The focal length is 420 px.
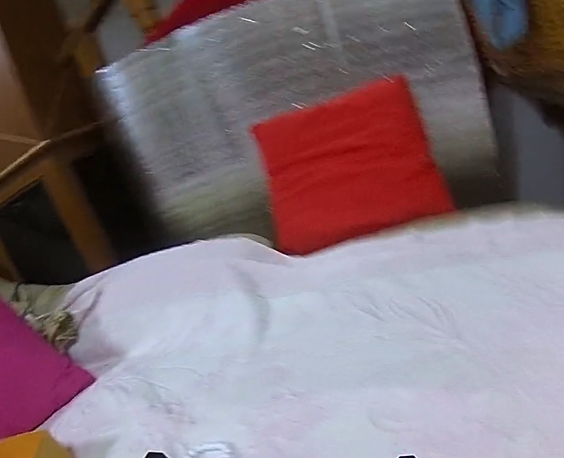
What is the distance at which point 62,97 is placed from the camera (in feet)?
3.598

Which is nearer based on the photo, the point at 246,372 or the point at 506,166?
the point at 246,372

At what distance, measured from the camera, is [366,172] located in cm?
94.4

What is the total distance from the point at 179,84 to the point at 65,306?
0.651m

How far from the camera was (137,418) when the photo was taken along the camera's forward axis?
503 millimetres

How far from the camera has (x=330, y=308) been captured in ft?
1.980

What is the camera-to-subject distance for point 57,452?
432 mm

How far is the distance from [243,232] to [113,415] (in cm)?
78.9

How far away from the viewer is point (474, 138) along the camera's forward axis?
1043 mm

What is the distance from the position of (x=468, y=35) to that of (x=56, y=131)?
3.582ft

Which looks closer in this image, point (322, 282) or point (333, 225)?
point (322, 282)

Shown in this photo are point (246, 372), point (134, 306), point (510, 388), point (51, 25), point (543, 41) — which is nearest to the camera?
point (510, 388)

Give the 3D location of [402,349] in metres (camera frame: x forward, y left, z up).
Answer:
(0.457, -0.140, -0.134)

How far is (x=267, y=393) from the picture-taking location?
46.5cm

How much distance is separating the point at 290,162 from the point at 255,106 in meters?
0.204

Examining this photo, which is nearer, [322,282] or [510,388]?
[510,388]

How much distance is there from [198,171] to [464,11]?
0.853 meters

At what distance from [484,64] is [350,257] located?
0.707m

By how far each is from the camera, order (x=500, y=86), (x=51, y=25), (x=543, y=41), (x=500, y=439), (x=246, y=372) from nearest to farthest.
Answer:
(x=500, y=439), (x=246, y=372), (x=543, y=41), (x=500, y=86), (x=51, y=25)

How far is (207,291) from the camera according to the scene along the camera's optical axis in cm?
74.6

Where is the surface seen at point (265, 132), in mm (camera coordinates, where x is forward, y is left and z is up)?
(1095, 43, 257)

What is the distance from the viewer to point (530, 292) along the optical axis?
1.563ft

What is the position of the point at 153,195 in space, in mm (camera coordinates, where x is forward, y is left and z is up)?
(1256, 388, 115)
